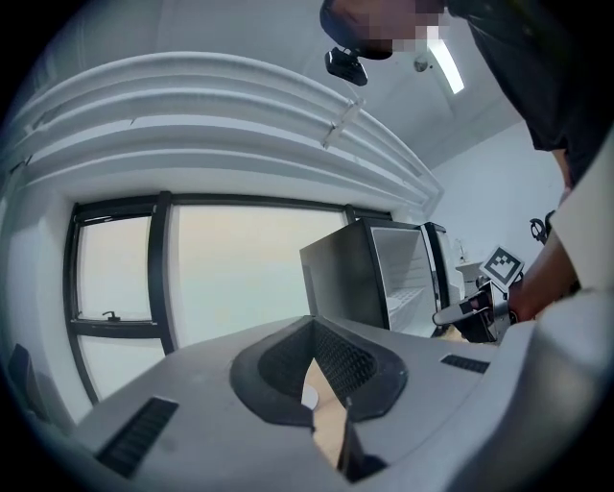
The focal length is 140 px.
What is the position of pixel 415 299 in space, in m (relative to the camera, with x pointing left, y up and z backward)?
(-0.465, -0.235, -0.526)

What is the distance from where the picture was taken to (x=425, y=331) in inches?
17.02

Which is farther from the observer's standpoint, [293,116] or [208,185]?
[208,185]

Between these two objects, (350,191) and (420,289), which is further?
(350,191)

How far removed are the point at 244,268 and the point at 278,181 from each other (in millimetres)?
664

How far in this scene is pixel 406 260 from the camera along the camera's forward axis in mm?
571

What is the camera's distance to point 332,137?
0.852 m

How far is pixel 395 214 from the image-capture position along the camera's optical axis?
1974mm

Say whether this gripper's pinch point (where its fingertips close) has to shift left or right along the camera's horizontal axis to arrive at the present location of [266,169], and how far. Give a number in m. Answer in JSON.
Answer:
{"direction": "left", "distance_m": 0.287}

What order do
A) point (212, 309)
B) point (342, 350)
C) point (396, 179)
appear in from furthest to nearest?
1. point (396, 179)
2. point (212, 309)
3. point (342, 350)

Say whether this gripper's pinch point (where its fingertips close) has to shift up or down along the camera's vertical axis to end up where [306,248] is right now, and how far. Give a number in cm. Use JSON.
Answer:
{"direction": "up", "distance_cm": 4.1}

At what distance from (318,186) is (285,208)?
336 mm

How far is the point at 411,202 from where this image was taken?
199.5 centimetres

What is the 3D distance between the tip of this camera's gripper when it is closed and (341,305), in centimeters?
31.7

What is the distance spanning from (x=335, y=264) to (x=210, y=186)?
3.292 feet

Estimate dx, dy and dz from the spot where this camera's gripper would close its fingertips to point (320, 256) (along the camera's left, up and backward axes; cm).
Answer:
(-3.2, 1.8, -36.5)

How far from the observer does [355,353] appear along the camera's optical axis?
6.6 cm

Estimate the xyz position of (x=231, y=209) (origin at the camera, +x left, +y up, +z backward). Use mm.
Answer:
(578, 265, -996)

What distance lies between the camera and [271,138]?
2.713ft

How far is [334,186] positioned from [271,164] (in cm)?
54.0

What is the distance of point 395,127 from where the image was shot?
168.3 cm

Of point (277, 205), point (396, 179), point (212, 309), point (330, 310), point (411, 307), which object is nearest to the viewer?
point (330, 310)

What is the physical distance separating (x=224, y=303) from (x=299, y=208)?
96.7cm

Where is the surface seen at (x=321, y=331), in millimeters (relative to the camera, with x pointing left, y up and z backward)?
(-9, -61, -94)

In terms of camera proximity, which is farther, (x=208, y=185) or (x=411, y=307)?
(x=208, y=185)

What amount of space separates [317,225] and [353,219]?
1.473 ft

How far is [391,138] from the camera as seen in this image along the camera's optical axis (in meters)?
0.897
